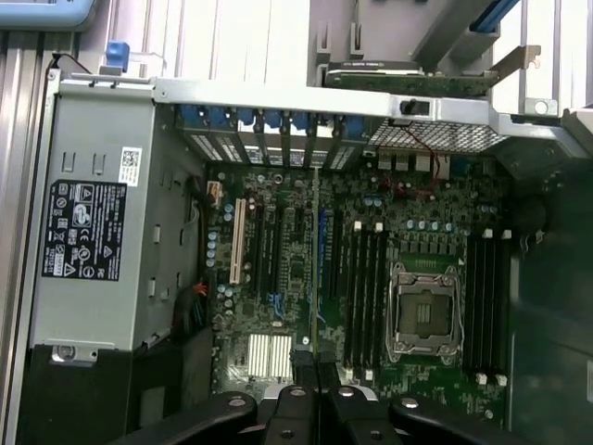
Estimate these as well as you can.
The surface at (34,26) lies at roughly 38.7 centimetres from the camera.
The estimated depth of the surface at (346,68) from the camera is 33.7 centimetres.
The distance from the surface at (477,402) to the surface at (339,158) is 29.0 centimetres.
The photo places the surface at (308,312) at a depth of 37.8 centimetres.
